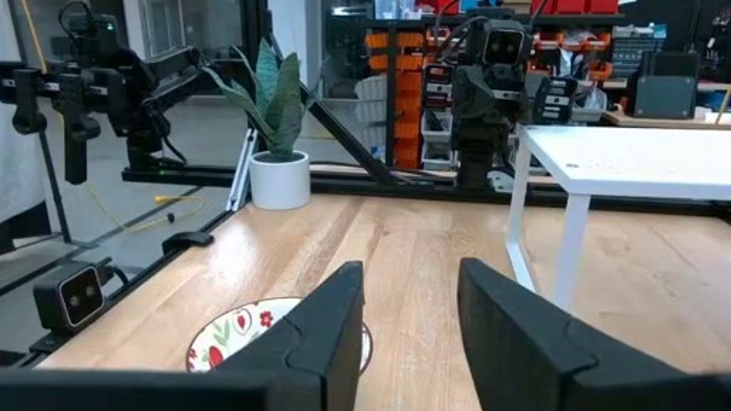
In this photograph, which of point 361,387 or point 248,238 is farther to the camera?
point 248,238

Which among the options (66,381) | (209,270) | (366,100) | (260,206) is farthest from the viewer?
(366,100)

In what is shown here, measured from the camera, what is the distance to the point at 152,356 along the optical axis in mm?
392

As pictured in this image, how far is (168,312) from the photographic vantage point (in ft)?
1.513

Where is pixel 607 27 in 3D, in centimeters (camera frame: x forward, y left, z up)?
(274.2, -146.4, 107.6)

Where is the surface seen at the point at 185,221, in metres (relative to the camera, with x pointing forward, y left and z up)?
(0.743, 0.294, -0.025)

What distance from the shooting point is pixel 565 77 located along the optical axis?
1.777ft

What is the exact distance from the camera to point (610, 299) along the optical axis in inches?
19.02

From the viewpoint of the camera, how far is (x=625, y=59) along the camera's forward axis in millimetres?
3183

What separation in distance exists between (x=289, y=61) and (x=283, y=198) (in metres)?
0.218

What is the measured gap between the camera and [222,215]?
28.46 inches

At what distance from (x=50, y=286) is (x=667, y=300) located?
600 millimetres

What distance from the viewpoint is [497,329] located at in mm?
80

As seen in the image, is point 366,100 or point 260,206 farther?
point 366,100

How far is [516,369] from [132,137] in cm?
92.1

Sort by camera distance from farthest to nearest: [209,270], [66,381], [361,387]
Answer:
[209,270] > [361,387] > [66,381]

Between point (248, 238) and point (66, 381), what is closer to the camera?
point (66, 381)

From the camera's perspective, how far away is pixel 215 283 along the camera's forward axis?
516 millimetres

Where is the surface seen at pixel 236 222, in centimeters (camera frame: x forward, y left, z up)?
(69.8, 19.7, -2.6)

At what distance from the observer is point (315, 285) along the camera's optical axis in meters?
0.517

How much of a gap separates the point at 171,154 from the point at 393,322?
712 mm

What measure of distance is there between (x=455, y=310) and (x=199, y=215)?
48.5 cm

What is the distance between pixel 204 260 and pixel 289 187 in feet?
0.733
